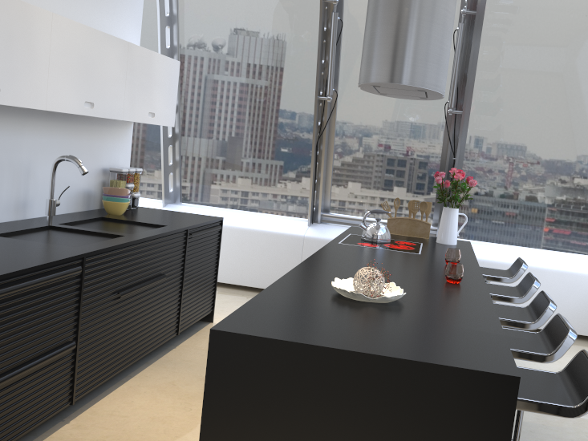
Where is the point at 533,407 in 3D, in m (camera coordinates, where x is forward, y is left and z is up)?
(2.31, -0.79, -0.62)

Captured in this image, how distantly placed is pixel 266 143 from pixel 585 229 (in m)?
3.24

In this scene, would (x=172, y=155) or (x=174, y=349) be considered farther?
(x=172, y=155)

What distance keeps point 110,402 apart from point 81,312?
64 cm

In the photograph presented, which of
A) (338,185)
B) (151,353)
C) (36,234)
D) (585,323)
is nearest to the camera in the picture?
(36,234)

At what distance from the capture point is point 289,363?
2.32 m

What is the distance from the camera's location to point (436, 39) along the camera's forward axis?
14.9 feet

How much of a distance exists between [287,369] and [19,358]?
1.37 metres

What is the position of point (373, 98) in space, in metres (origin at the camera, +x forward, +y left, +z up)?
(6.79, -0.76, 1.17)

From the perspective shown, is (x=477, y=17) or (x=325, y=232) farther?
(x=325, y=232)

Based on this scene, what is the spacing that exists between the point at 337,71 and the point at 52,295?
165 inches

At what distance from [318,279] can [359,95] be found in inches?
146

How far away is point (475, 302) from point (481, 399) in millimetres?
1121

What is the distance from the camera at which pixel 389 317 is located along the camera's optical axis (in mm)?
2803

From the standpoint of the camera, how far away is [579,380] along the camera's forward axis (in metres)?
2.43

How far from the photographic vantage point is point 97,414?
3.72 m

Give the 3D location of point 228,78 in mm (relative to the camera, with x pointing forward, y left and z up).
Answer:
(7052, 645, 1402)

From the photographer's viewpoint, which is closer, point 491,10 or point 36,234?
point 36,234

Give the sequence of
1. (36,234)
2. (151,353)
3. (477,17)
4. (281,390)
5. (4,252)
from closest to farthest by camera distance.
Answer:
(281,390), (4,252), (36,234), (151,353), (477,17)

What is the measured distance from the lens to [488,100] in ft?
21.5

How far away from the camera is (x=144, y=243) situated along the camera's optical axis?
421cm

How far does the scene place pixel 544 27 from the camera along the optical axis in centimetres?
620

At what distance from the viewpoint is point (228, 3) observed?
22.3 feet
